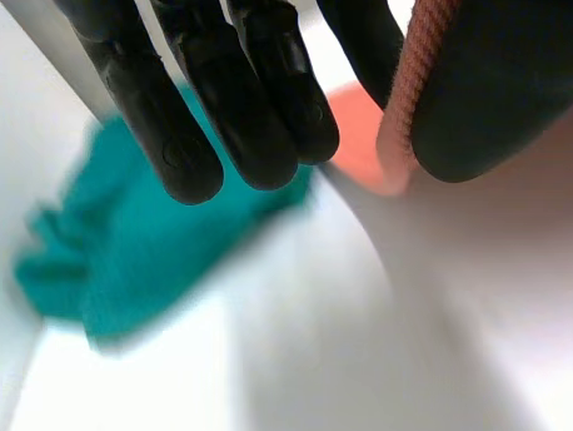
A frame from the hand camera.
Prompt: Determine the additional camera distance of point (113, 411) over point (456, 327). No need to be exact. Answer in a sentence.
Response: From the camera, point (113, 411) is more distant than point (456, 327) by 90 mm.

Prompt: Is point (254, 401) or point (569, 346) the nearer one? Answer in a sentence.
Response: Comparing how far point (254, 401) and point (569, 346) are from the camera, the nearer is point (569, 346).

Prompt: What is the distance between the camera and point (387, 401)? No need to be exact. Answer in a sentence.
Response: In this image, the depth of point (387, 401) is roughly 279 mm.

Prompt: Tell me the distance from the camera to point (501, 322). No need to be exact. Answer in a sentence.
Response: The photo places point (501, 322) at a depth of 272 mm.

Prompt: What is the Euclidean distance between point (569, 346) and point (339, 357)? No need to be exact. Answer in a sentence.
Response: Point (569, 346) and point (339, 357) are 132 mm apart.

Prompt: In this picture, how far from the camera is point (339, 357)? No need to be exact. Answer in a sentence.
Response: The distance between the lens and point (339, 357) is 311 mm.

